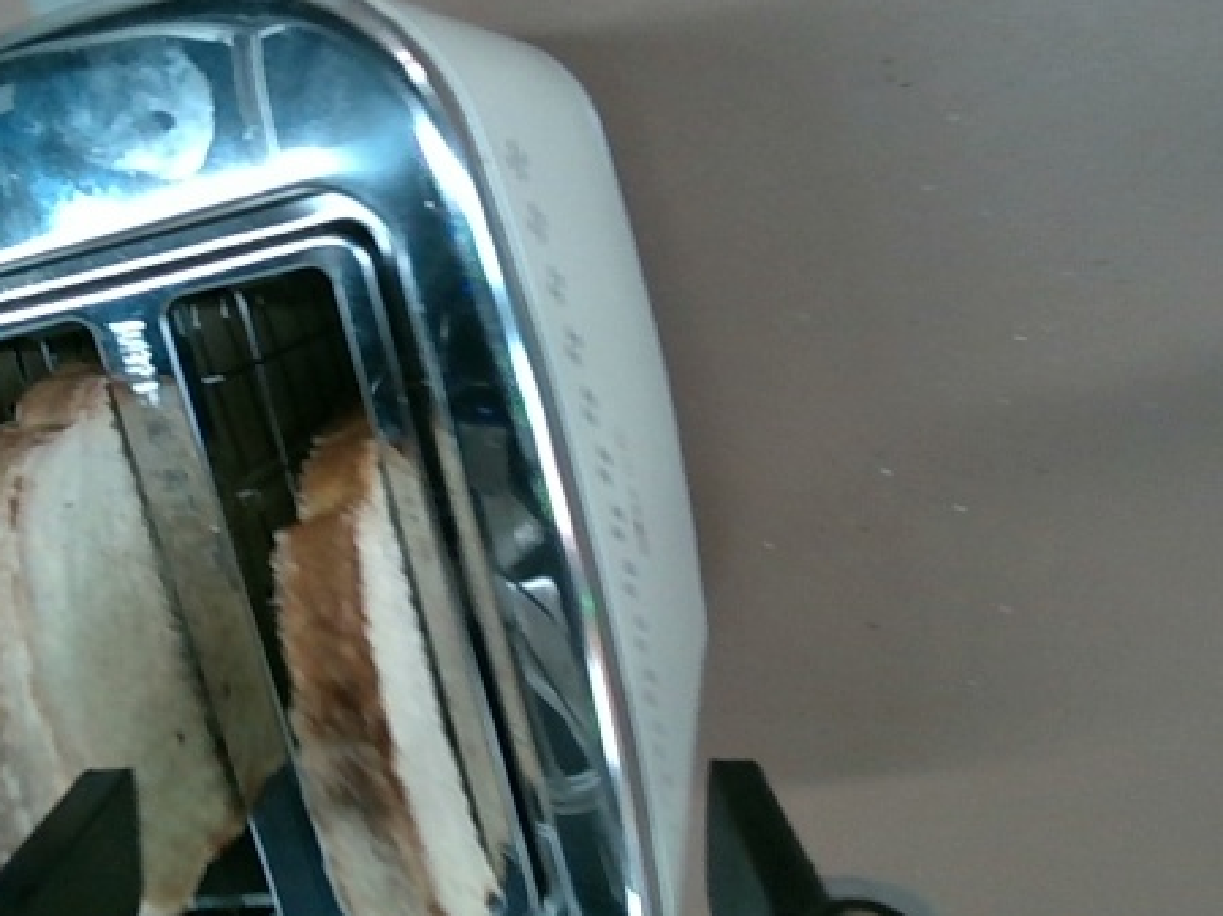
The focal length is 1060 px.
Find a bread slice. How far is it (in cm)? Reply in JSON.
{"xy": [390, 808], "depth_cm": 17.8}
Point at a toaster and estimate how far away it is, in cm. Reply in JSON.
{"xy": [286, 197], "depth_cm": 18.7}
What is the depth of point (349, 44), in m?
0.180
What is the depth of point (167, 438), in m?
0.207
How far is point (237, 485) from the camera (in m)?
0.216
